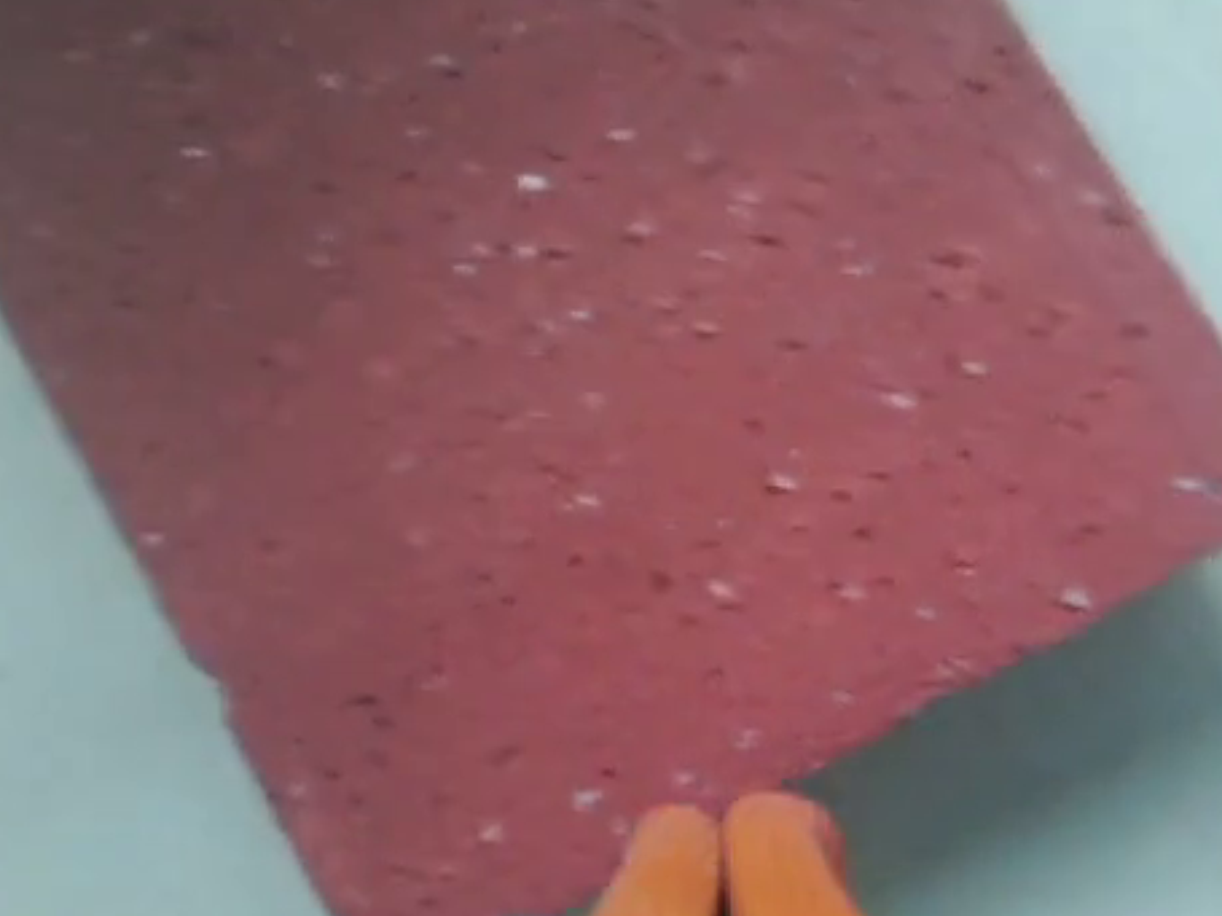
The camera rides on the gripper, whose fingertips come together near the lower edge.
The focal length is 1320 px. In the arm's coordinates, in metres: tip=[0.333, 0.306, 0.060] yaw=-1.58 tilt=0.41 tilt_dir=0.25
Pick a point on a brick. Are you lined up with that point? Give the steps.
Brick: at (602, 366)
Where the gripper would land: (777, 789)
Offset right in the picture ≈ -0.017 m
Offset up in the picture ≈ 0.053 m
Picture right, in the arm's axes = (cos(yaw), sin(yaw)) = (cos(-1.58), sin(-1.58)) = (-0.009, -1.000)
Picture up, in the arm's axes = (-sin(yaw), cos(yaw)) = (1.000, -0.009)
Move = offset right × picture right + offset up × picture up = -0.017 × (-0.009, -1.000) + 0.053 × (1.000, -0.009) = (0.053, 0.017) m
New position = tip + move = (0.333, 0.306) + (0.053, 0.017) = (0.386, 0.323) m
Length of the move = √(0.053² + 0.017²) = 0.056 m
Lined up (within 0.02 m)? 0.056 ≥ 0.02, so no
